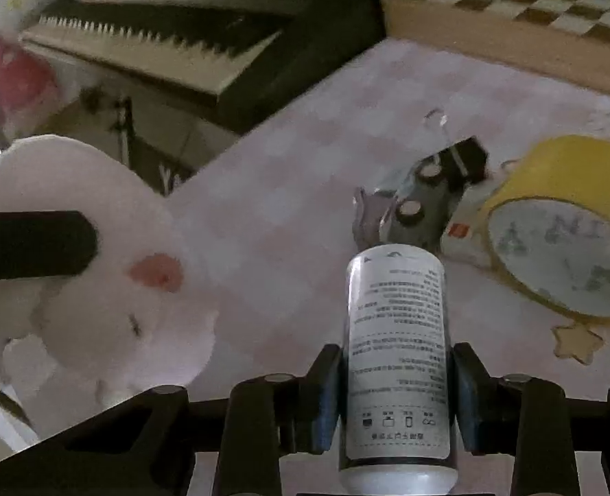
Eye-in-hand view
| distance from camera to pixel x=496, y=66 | 0.40 m |
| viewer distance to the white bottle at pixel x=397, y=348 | 0.12 m |
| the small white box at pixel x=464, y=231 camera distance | 0.28 m |
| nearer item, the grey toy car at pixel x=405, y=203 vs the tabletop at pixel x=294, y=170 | the grey toy car |
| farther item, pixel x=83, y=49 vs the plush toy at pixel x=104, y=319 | pixel x=83, y=49 |
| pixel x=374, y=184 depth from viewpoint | 0.33 m |
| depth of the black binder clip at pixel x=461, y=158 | 0.29 m |
